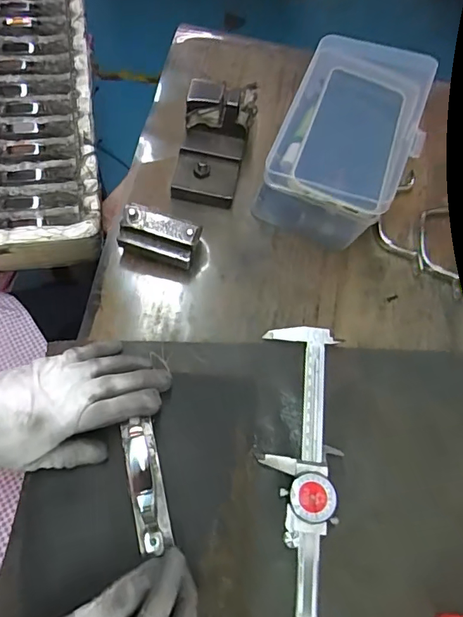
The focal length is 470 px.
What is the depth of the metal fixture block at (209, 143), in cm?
46.0
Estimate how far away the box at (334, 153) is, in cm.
46.5
